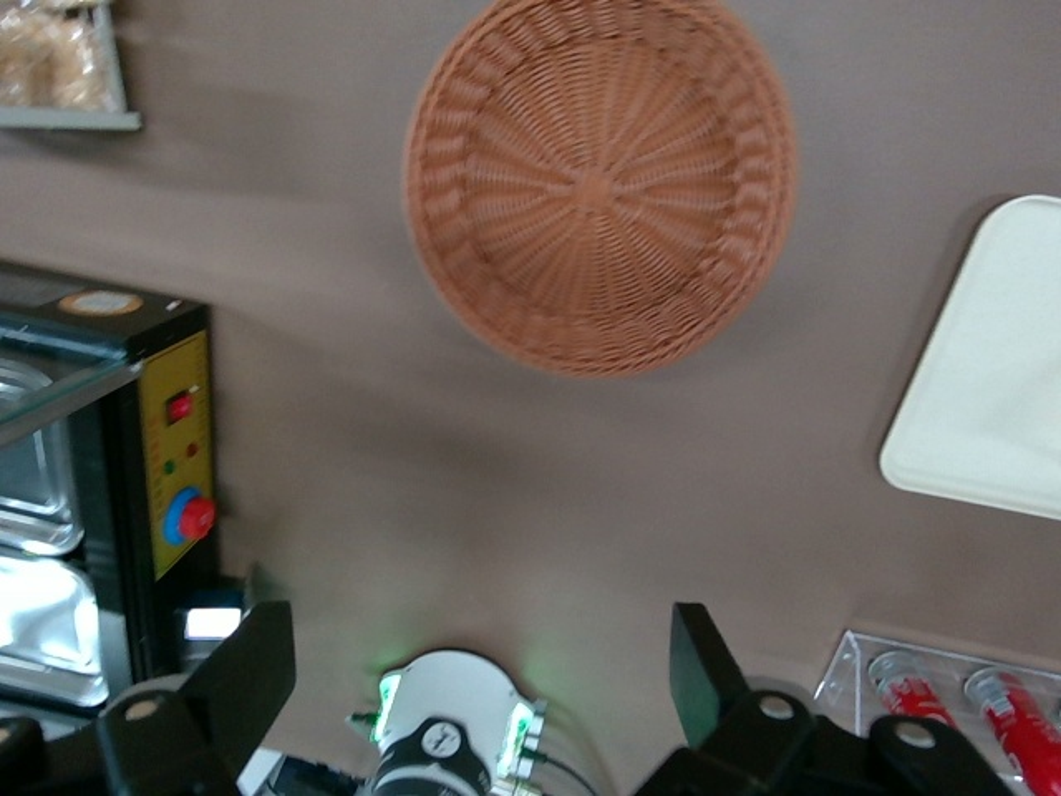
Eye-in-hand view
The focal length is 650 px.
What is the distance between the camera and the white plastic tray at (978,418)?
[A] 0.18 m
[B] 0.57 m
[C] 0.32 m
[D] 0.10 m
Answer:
B
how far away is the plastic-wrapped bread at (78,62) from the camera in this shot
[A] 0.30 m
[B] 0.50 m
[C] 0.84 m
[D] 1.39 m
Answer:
B
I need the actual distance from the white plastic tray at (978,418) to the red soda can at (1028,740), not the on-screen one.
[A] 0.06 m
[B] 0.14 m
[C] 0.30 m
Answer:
C
